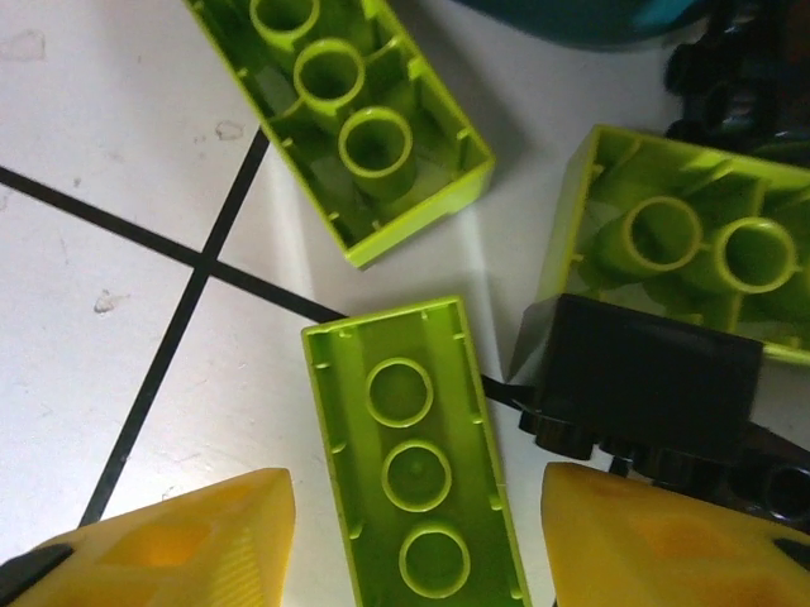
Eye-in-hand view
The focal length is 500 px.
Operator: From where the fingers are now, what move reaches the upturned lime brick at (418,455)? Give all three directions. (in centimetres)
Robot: right by 0.1 cm; up by 0.4 cm; forward by 0.6 cm
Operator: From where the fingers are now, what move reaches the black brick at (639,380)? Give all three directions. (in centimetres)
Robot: right by 3.4 cm; up by 2.9 cm; back by 0.5 cm
